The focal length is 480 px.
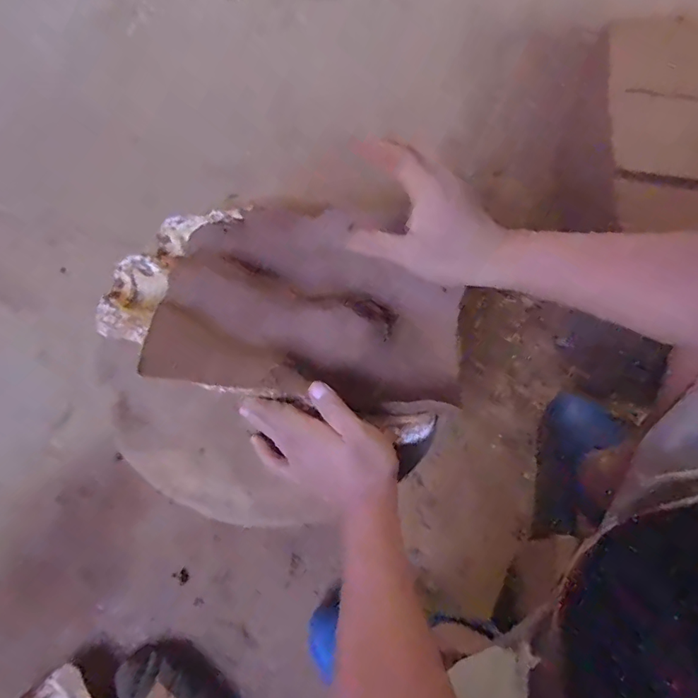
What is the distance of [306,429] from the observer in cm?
43.0

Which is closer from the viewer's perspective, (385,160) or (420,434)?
(420,434)

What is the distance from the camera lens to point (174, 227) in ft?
1.730

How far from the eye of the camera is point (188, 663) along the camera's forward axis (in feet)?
2.047

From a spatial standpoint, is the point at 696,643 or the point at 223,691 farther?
the point at 223,691

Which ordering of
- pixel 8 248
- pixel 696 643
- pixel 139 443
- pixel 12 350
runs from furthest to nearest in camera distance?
pixel 8 248
pixel 12 350
pixel 139 443
pixel 696 643

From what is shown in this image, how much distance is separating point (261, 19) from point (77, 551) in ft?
4.539

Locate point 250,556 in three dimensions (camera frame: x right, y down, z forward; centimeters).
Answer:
(-14.8, 31.1, 71.3)

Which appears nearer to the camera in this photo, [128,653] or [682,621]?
[682,621]

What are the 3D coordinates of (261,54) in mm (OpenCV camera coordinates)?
(-253, -850, 1369)

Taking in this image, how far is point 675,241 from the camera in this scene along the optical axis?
37.5cm

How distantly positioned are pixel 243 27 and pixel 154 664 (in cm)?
149.4

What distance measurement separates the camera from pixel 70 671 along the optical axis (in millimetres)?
585

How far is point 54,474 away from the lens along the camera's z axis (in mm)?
732

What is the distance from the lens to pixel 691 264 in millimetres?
373

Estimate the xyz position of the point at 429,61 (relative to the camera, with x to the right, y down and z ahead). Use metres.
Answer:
(0.232, -0.830, 1.373)

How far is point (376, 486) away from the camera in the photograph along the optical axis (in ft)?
1.280

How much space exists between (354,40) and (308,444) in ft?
4.450

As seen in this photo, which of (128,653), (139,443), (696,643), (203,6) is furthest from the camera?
(203,6)

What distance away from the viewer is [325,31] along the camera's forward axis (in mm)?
1358

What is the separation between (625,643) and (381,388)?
0.974 ft

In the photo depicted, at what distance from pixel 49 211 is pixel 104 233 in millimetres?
118

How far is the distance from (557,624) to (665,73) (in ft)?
4.133
